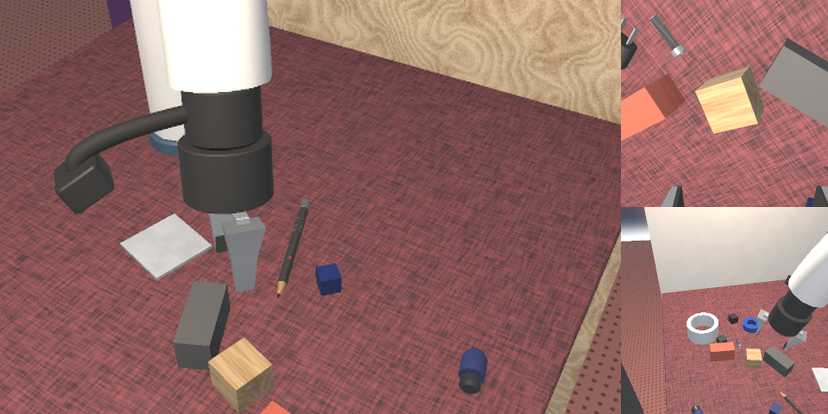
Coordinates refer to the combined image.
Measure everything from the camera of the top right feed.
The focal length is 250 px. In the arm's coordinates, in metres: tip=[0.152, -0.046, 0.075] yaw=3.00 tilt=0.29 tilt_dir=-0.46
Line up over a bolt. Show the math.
Bolt: pixel (668, 37)
Spot straight below the gripper: (774, 108)
Gap right in the picture ≈ -0.093 m
Gap up in the picture ≈ 0.059 m
Picture right, in the arm's axes = (cos(yaw), sin(yaw)) = (cos(3.00), sin(3.00)) = (-0.990, 0.141)
Picture up, in the arm's axes = (-sin(yaw), cos(yaw)) = (-0.141, -0.990)
Move = gap right × picture right + gap up × picture up = -0.093 × (-0.990, 0.141) + 0.059 × (-0.141, -0.990) = (0.084, -0.072) m
Target = tip + move = (0.152, -0.046) + (0.084, -0.072) = (0.236, -0.118) m
Length of the move = √(0.084² + (-0.072)²) = 0.111 m
Already lined up (within 0.02 m)? 0.111 ≥ 0.02, so no
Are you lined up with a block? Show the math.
Block: pixel (731, 100)
Spot straight below the gripper: (774, 108)
Gap right in the picture ≈ -0.031 m
Gap up in the picture ≈ 0.018 m
Picture right, in the arm's axes = (cos(yaw), sin(yaw)) = (cos(3.00), sin(3.00)) = (-0.990, 0.141)
Picture up, in the arm's axes = (-sin(yaw), cos(yaw)) = (-0.141, -0.990)
Move = gap right × picture right + gap up × picture up = -0.031 × (-0.990, 0.141) + 0.018 × (-0.141, -0.990) = (0.028, -0.022) m
Target = tip + move = (0.152, -0.046) + (0.028, -0.022) = (0.180, -0.068) m
Length of the move = √(0.028² + (-0.022)²) = 0.036 m
Lined up (within 0.02 m)? 0.036 ≥ 0.02, so no
